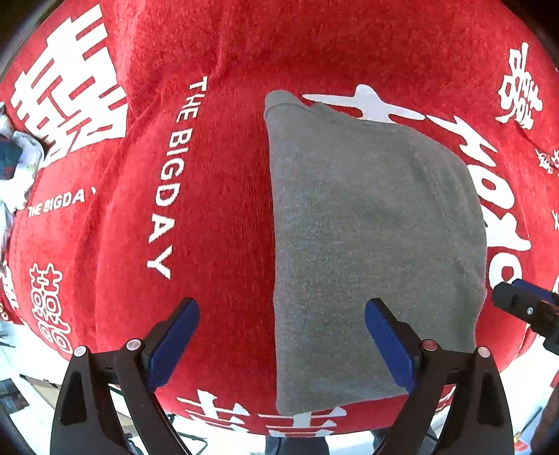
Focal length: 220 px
<question>Which is closer: the surface at (389, 343), the red cloth at (224, 217)?</question>
<answer>The surface at (389, 343) is closer.</answer>
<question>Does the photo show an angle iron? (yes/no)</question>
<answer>No</answer>
